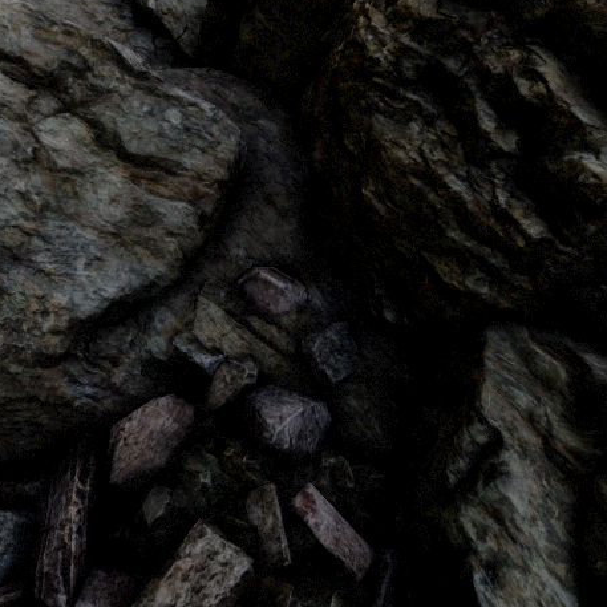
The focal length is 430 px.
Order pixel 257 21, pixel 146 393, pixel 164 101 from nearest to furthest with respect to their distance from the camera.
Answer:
pixel 146 393
pixel 164 101
pixel 257 21

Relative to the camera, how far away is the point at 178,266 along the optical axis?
402 cm

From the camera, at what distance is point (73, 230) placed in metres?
3.47

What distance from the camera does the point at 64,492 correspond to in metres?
2.82

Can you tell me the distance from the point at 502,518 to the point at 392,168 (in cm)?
260

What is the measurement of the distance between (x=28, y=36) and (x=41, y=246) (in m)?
1.71

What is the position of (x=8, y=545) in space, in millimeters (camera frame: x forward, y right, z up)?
(2795, -2007, -1646)

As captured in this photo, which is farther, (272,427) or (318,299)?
(318,299)

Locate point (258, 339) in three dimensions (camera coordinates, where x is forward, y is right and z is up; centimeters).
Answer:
(395, -43, -34)

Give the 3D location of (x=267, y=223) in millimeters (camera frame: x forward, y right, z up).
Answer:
(4666, -399, 870)

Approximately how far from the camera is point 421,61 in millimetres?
3420

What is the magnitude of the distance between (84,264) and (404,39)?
311 centimetres

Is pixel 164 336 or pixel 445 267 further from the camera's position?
pixel 164 336

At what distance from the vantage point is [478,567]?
2.27 metres

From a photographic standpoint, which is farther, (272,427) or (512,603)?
(272,427)

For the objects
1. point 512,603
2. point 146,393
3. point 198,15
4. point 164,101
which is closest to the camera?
point 512,603

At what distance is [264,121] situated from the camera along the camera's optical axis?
542cm

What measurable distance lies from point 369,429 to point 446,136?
2565 mm

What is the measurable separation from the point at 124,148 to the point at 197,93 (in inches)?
84.9

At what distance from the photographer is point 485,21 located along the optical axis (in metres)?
3.33

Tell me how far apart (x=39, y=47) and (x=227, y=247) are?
88.8 inches

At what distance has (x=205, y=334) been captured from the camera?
3854 millimetres

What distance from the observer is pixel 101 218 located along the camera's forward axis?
11.8ft
